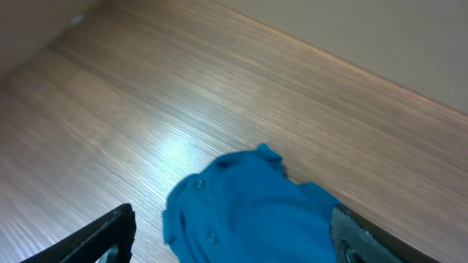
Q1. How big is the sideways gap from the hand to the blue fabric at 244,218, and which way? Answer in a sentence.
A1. The horizontal offset in the image from the tool tip to the blue fabric at 244,218 is 1.2 centimeters to the right.

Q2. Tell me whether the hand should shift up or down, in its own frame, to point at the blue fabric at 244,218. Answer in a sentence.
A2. For pointing at the blue fabric at 244,218, the required vertical shift in the gripper's own frame is down.

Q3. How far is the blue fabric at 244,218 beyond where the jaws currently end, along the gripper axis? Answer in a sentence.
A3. To be level with the blue fabric at 244,218, the gripper must still advance 11.9 centimeters.

